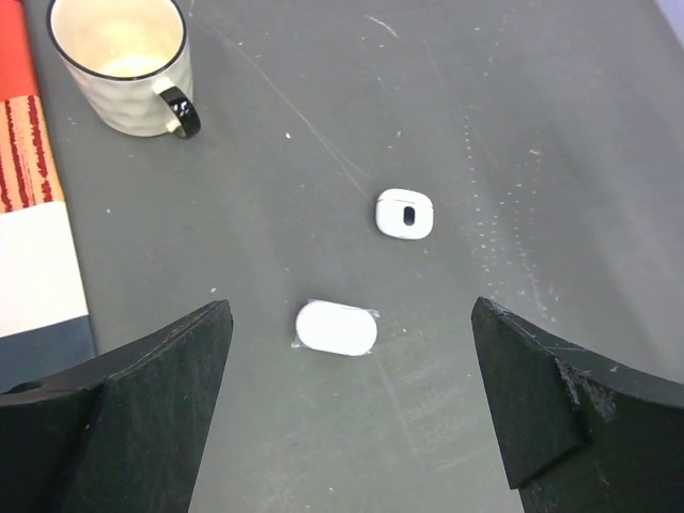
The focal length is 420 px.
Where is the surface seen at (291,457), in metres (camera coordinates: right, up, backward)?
(-0.044, -0.158, -0.327)

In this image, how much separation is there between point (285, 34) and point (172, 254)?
0.252 metres

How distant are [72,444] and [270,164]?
33.9 centimetres

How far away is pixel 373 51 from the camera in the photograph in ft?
1.458

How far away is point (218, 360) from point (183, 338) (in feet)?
0.101

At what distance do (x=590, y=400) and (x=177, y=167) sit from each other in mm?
360

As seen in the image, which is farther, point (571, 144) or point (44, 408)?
point (571, 144)

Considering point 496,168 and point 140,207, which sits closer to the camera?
point 140,207

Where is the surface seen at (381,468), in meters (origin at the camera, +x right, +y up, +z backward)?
(0.028, -0.174, -0.342)

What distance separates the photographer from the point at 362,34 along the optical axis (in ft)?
1.467

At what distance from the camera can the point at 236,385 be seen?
33.1cm

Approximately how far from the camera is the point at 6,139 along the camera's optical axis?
325 mm

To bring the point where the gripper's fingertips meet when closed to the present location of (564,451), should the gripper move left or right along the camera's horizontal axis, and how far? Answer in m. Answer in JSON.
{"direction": "right", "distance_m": 0.043}

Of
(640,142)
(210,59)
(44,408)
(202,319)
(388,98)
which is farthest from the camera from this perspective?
(640,142)

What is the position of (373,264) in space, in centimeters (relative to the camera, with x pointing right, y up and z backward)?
(2.4, -0.7, -38.4)

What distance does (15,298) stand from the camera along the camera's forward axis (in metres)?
0.304

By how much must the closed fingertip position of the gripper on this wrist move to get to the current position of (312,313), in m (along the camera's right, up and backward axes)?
(-0.029, -0.027, -0.191)

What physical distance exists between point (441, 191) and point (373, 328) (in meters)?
0.163

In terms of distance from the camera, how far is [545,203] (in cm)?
45.0

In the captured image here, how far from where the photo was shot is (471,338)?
390 millimetres

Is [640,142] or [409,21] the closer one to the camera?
[409,21]

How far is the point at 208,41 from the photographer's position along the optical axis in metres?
0.400

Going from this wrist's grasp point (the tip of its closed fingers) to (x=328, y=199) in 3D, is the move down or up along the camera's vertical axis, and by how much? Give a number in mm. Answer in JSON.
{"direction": "up", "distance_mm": 73}

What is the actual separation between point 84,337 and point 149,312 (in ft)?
0.154

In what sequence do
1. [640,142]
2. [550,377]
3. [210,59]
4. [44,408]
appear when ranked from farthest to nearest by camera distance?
[640,142] > [210,59] > [550,377] > [44,408]

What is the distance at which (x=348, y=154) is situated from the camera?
0.406 metres

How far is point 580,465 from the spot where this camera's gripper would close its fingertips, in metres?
0.085
